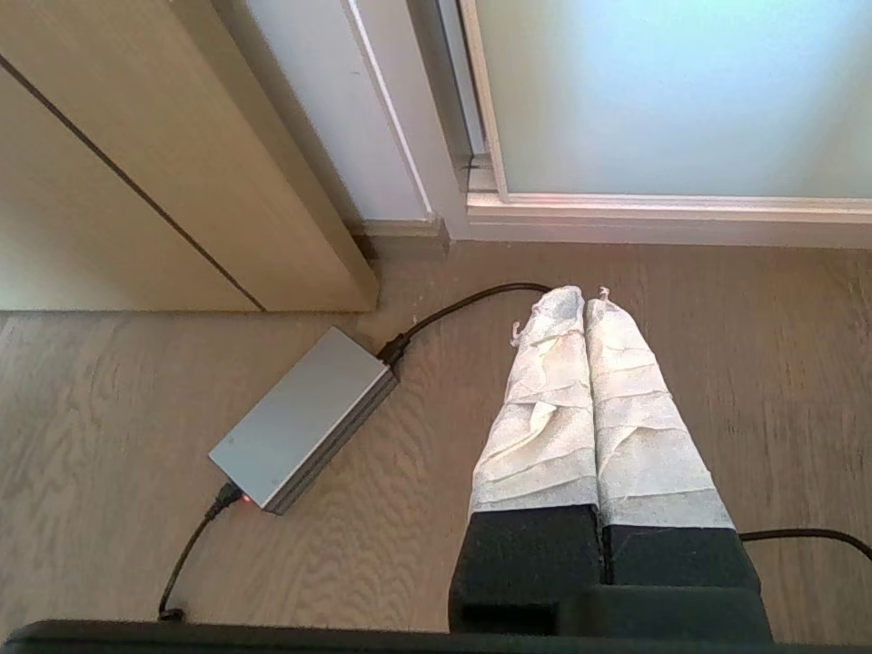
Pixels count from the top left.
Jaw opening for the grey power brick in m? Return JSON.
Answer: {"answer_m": 0.114}
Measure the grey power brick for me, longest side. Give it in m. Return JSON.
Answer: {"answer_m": 0.218}
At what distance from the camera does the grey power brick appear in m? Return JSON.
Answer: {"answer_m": 0.718}
